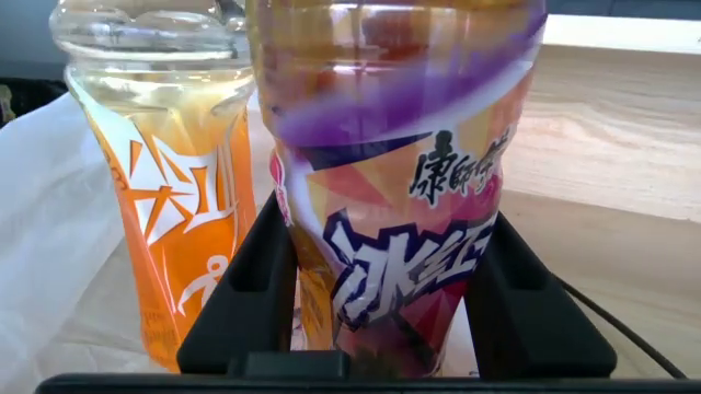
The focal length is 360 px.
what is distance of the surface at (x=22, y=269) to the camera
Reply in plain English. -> 16.4 centimetres.
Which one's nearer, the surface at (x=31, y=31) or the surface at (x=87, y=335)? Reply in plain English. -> The nearer one is the surface at (x=87, y=335).
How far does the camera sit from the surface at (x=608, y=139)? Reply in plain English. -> That's 33.2 centimetres.
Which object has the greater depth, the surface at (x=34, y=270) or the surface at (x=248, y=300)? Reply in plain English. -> The more distant is the surface at (x=34, y=270).
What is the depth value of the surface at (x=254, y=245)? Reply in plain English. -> It's about 9.2 centimetres away.
